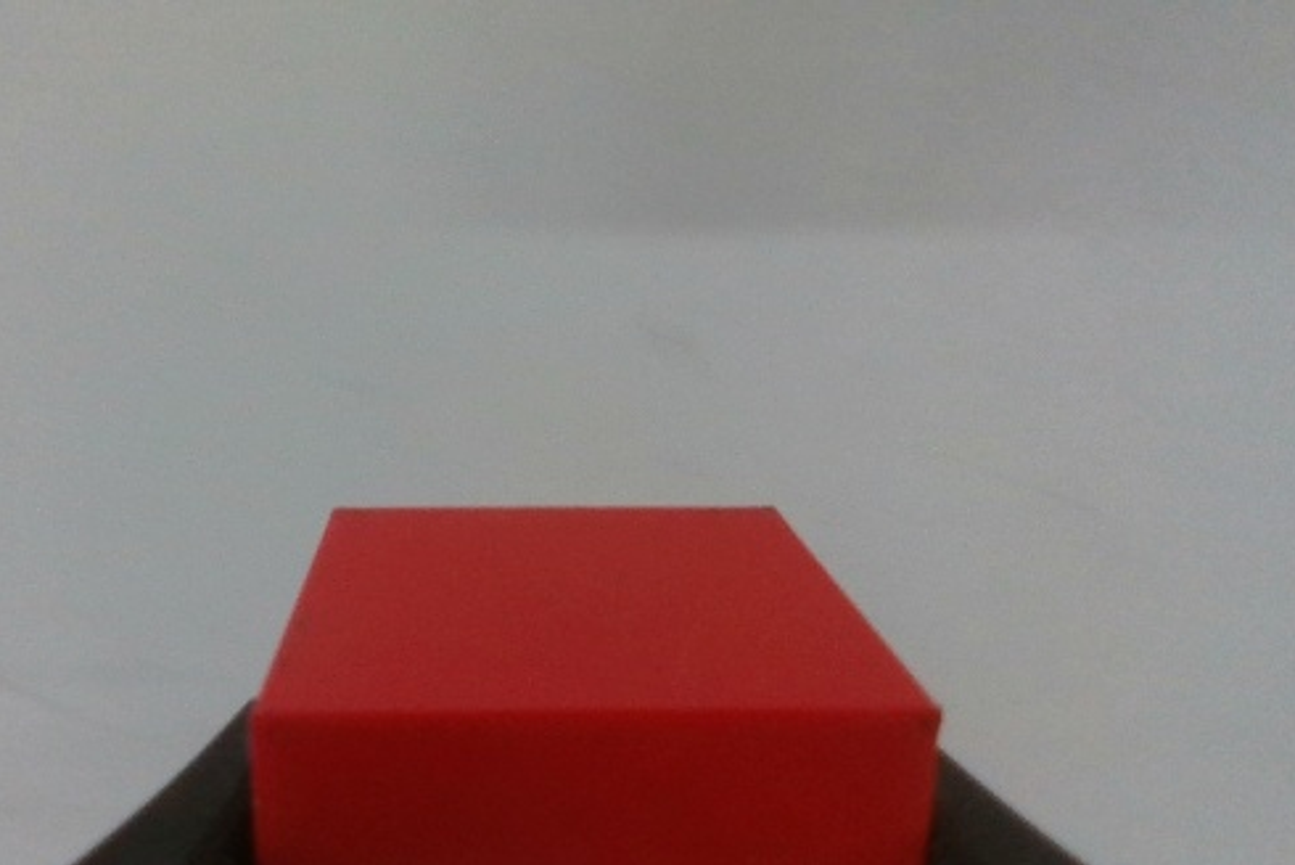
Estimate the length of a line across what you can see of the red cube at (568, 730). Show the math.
Actual size: about 6.0 cm
Opposite edges: (252, 730), (936, 730)
Apparent size = 936 - 252 = 684 px
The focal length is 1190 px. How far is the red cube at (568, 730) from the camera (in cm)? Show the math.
Distance = focal length * actual size / apparent size = 1190 * 6.0 / 684 = 10.4 cm
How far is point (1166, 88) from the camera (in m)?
0.21
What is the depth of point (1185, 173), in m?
0.21
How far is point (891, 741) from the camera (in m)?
0.10
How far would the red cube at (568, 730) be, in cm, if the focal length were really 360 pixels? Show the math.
Distance = focal length * actual size / apparent size = 360 * 6.0 / 684 = 3.2 cm
